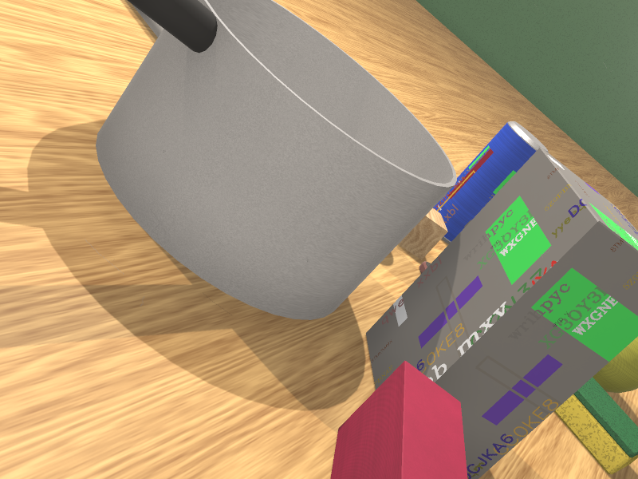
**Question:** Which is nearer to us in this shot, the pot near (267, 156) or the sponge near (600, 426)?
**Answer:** the pot

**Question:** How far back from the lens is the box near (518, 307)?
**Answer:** 40.5 cm

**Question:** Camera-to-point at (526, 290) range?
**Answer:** 40.1 cm

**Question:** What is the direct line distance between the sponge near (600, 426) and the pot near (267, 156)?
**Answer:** 37.9 cm

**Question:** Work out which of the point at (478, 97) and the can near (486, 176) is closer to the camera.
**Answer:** the can near (486, 176)

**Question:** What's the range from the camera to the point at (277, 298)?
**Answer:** 45.6 cm

